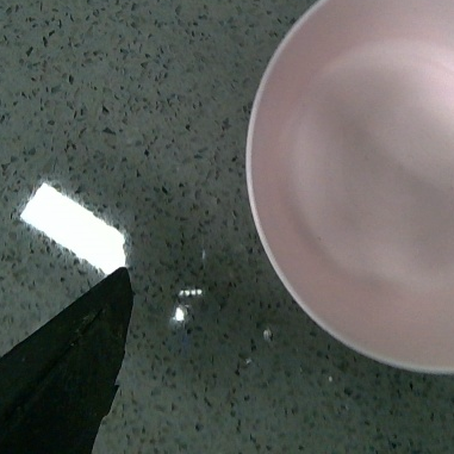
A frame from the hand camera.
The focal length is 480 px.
Report fingertip-to-bowl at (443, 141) range. Use centimeters. Answer: 9.9cm.
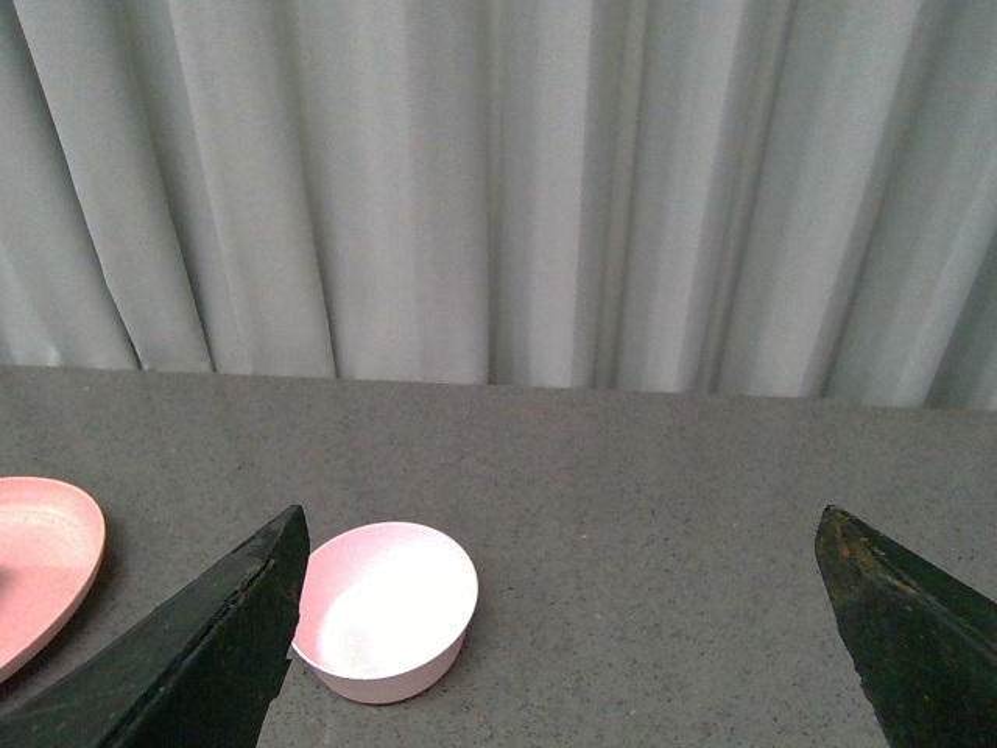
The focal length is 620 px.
Report fingertip-to-bowl at (390, 596) range. Use centimeters. Answer: 37.6cm.
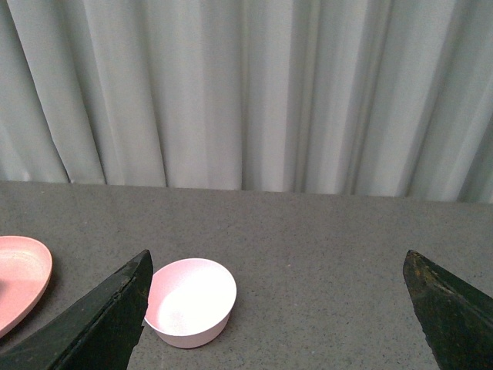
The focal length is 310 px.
Report fingertip-to-bowl at (192, 293) range. Use centimeters. Answer: 37.7cm.
